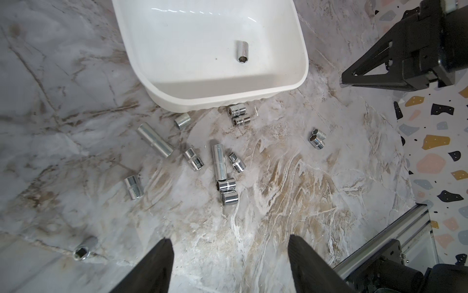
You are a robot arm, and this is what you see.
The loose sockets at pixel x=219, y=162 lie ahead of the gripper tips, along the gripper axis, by 14.0 cm.
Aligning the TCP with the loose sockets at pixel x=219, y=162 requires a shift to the left.
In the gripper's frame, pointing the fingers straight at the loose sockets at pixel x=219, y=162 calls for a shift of 1.6 cm left and 2.9 cm down.
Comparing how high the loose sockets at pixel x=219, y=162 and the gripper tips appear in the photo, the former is higher.
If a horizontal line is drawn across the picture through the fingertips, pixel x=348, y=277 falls below it.
